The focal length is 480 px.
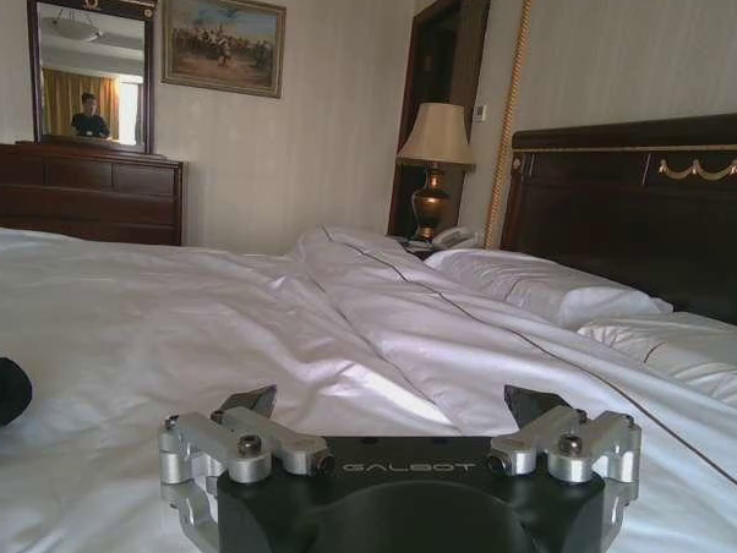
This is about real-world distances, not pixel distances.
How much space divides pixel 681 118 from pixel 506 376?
46.71 inches

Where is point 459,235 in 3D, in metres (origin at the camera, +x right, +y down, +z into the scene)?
(0.445, -0.199, 2.342)

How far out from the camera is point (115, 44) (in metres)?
3.087

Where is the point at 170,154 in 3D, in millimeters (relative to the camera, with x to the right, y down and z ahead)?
(-1383, -853, 3362)

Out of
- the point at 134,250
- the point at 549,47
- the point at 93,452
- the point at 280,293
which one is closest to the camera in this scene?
the point at 93,452

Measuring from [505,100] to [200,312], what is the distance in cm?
195.7

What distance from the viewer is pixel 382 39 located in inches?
140.81

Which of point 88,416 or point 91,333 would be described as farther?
point 91,333

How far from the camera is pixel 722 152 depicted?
4.145ft

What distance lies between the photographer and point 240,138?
346.5 centimetres

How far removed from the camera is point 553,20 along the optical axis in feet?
6.666

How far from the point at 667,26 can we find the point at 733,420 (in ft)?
4.770

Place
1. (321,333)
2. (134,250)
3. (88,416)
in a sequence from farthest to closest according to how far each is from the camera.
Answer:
(134,250) → (321,333) → (88,416)

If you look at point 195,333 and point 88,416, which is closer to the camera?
point 88,416

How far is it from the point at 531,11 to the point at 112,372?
229.9 cm

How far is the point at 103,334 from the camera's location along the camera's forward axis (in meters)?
0.832

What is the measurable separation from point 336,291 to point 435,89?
9.472 ft

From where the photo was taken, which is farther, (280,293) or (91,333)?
(280,293)

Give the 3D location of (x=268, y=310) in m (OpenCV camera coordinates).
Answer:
(-0.220, 0.075, 1.059)

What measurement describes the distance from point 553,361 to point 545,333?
112 mm

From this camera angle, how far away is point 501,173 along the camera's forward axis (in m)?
2.339

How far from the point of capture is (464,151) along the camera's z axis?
248.3 centimetres

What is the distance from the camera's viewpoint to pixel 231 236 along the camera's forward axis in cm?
360.8
